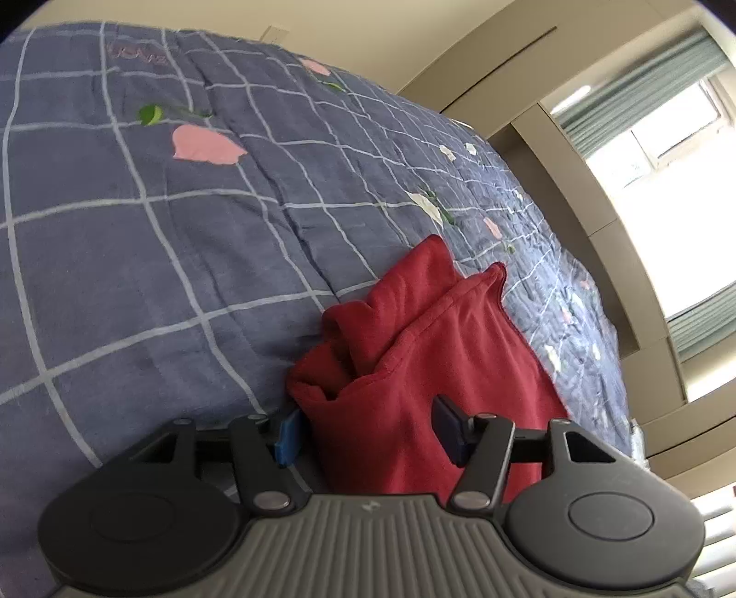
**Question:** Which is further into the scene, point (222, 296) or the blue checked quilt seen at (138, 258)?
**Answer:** Point (222, 296) sits farther back.

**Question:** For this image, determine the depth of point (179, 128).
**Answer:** 15.8 centimetres, roughly.

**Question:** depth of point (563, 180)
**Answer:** Around 137.7 centimetres.

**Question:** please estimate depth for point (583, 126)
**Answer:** Somewhere near 148.8 centimetres.

